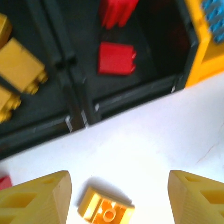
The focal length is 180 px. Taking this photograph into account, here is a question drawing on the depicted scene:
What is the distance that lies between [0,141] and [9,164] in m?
0.053

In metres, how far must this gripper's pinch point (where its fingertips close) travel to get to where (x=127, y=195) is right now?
0.156

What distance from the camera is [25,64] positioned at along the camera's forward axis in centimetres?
17.5

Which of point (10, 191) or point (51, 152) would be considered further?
point (51, 152)

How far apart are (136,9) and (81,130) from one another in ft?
0.541

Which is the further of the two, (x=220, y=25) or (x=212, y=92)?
(x=212, y=92)

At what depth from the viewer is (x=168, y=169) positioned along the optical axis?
0.796ft

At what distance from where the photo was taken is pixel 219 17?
23.3 cm

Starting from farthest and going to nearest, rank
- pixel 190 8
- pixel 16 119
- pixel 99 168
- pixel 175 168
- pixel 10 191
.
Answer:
1. pixel 175 168
2. pixel 99 168
3. pixel 16 119
4. pixel 190 8
5. pixel 10 191

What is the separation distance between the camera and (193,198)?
0.208 ft

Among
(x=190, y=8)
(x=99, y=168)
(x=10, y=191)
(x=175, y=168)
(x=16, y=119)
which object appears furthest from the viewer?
(x=175, y=168)

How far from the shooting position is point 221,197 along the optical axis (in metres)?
0.069

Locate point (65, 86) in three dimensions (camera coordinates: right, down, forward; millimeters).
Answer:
(-36, -19, 141)

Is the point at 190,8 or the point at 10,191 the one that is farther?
the point at 190,8

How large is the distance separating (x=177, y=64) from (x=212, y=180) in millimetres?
145

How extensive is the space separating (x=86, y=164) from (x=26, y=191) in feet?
0.498

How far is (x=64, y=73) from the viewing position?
140 mm

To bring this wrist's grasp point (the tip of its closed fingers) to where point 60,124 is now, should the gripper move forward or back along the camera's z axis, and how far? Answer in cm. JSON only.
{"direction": "forward", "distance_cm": 8.3}

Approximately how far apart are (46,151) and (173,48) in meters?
0.180

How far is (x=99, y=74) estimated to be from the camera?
0.222 m

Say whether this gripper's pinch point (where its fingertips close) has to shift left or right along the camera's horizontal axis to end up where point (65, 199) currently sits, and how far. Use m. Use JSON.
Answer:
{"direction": "left", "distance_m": 0.026}

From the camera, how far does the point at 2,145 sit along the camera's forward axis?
0.548 ft

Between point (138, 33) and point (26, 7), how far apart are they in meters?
0.133

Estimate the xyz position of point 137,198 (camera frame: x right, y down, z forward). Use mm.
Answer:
(32, 111, 234)

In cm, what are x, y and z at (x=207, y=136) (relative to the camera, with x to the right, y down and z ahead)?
(13.5, 3.5, 25.5)

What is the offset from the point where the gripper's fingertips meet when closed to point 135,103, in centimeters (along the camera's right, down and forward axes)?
(2.1, -4.4, 10.4)

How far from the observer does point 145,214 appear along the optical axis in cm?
23.6
